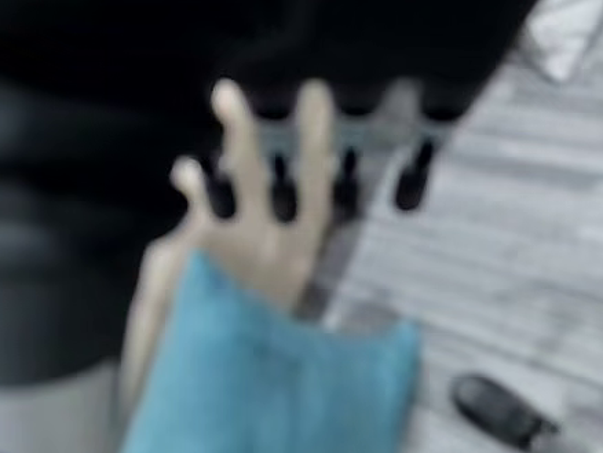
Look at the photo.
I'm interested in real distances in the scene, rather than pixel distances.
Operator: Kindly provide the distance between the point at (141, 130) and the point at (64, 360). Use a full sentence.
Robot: The real-world distance between the point at (141, 130) and the point at (64, 360) is approximately 7.5 cm.
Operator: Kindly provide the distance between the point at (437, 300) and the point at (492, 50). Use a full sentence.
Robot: The real-world distance between the point at (437, 300) and the point at (492, 50) is approximately 58.9 cm.
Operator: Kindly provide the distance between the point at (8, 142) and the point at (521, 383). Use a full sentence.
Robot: The real-world distance between the point at (8, 142) and the point at (521, 383) is approximately 62.0 cm.
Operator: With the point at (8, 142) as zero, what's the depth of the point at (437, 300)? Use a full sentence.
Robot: From the camera, the point at (437, 300) is more distant than the point at (8, 142) by 56.1 cm.
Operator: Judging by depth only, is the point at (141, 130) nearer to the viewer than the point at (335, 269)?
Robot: Yes.
